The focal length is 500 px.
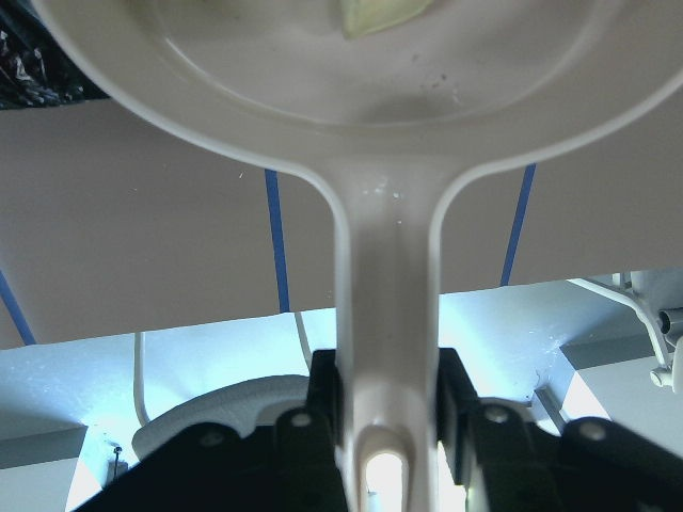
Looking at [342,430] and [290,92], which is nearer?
[342,430]

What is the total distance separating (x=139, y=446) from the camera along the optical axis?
115.7cm

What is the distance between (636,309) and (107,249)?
49.76 inches

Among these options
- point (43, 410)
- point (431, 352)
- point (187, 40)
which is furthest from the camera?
point (43, 410)

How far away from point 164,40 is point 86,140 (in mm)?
242

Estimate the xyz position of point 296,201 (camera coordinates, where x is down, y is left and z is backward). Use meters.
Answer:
(-0.047, 0.047, -0.439)

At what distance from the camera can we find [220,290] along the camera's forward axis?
47.6cm

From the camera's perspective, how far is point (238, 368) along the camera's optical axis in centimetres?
165.8

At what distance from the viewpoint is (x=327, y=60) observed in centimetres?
18.3

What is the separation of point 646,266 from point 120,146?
0.56m

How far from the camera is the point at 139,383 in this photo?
125.8 centimetres

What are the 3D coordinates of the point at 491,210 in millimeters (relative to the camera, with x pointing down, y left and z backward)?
(-43, -138, -487)

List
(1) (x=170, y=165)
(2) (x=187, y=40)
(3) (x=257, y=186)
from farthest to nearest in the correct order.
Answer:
1. (3) (x=257, y=186)
2. (1) (x=170, y=165)
3. (2) (x=187, y=40)

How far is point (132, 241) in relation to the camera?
42.9cm

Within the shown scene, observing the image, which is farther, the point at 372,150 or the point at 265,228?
the point at 265,228

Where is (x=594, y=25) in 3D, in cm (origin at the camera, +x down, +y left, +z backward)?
(-8.0, -8.5, -17.2)

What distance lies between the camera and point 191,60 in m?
0.18

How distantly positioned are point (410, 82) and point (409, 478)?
132 millimetres

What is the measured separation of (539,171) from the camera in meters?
0.47

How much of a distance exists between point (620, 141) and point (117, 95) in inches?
18.40

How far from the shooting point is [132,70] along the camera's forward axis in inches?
5.87

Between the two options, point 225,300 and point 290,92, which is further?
point 225,300

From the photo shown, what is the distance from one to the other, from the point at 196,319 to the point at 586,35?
41.7 centimetres
